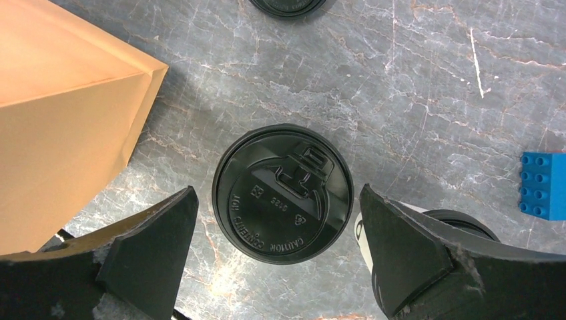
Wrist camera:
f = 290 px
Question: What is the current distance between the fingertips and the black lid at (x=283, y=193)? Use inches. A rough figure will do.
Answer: 1

